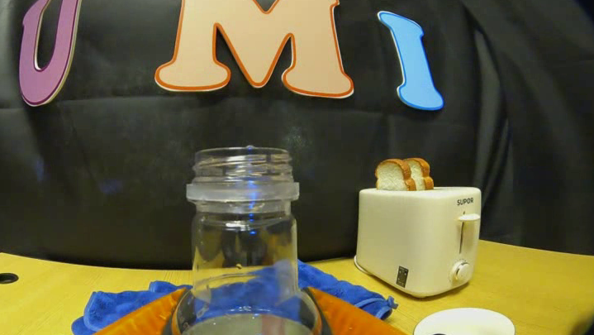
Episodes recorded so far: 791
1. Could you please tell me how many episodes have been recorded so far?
791 episodes
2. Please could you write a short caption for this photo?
A clear container and a white toaster on a yellow table before a black backdrop.
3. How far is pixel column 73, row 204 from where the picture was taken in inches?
Depth: 13.7 inches.
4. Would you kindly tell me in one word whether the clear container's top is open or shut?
Open
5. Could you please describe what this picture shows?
A clear, open-topped container stands between orange gripper fingers in front of a blue cloth, with a white toaster holding bread to the right on a yellow table, and large colourful letters on a black backdrop behind.
